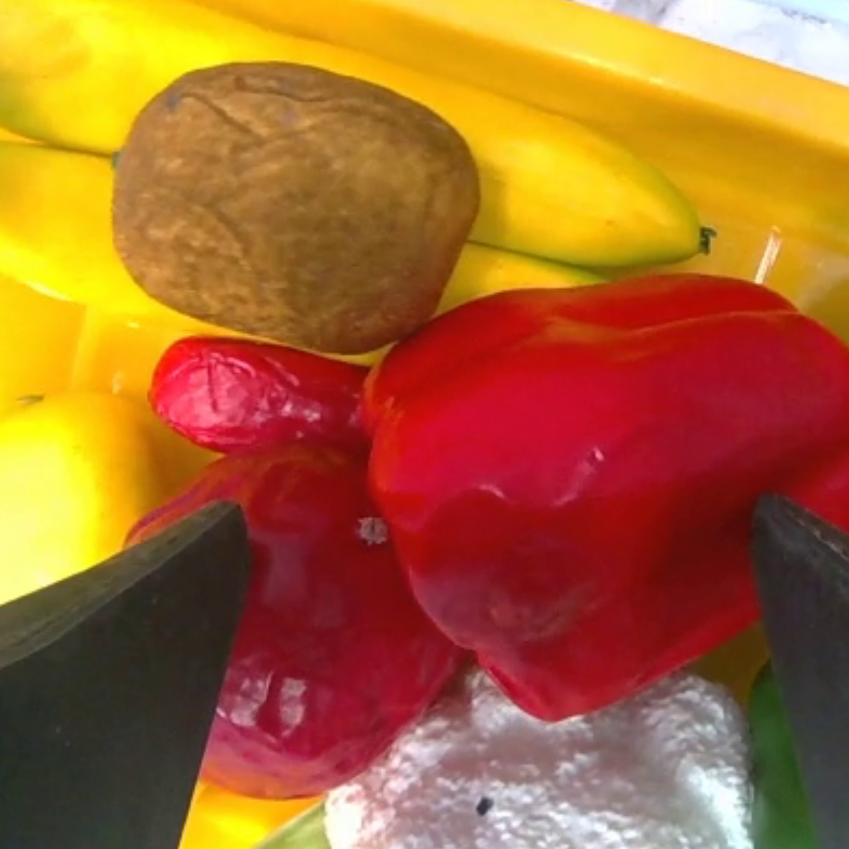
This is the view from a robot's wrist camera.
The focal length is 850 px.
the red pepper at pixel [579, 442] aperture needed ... 8.7 centimeters
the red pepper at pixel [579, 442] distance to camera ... 12.9 centimeters
